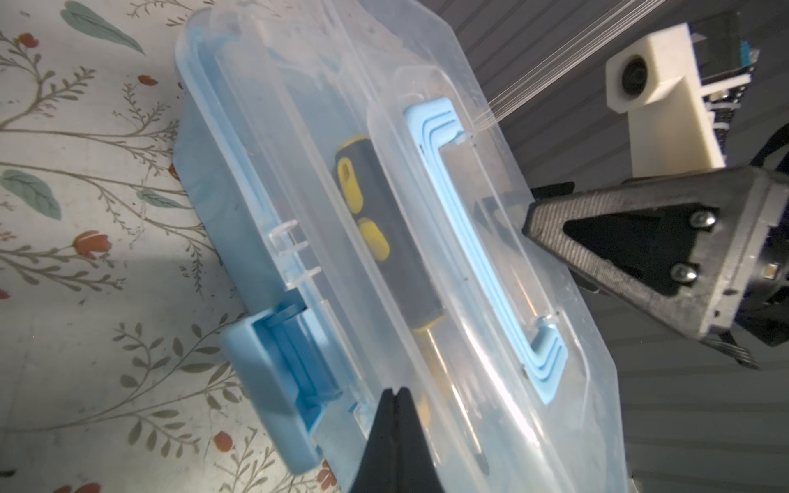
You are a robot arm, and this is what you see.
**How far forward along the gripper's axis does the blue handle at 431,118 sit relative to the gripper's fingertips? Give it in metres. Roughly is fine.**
0.05

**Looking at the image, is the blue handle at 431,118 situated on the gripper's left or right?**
right

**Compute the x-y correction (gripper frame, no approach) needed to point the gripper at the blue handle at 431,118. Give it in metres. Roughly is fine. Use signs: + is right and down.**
[0.02, -0.08]

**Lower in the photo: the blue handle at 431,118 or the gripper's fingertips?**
the gripper's fingertips

